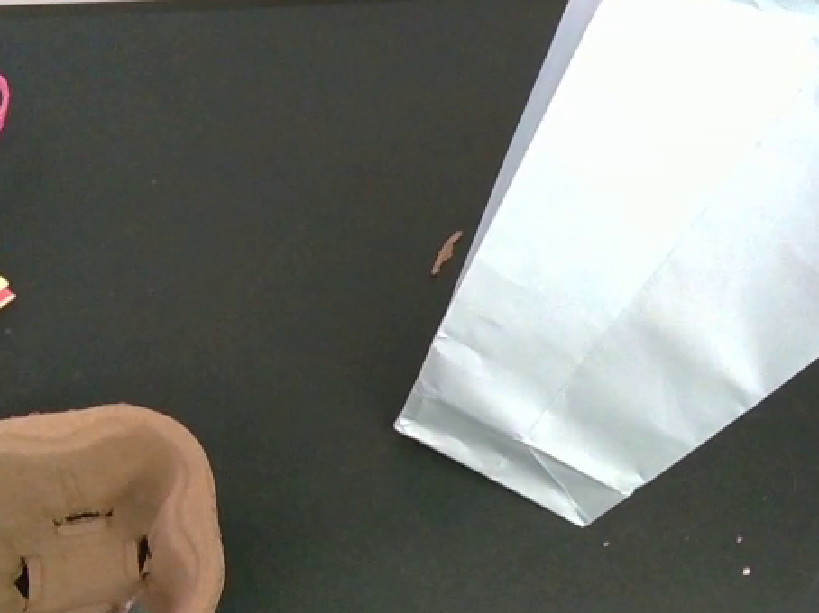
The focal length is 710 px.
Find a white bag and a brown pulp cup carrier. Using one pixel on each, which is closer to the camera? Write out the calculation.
White bag: pixel (747, 157), depth: about 18.8 cm
Brown pulp cup carrier: pixel (46, 521), depth: about 28.2 cm
Depths: 18.8 < 28.2
Closer to the camera: white bag
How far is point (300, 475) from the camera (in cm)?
34.1
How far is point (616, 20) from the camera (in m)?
0.17
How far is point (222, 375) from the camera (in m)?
0.36
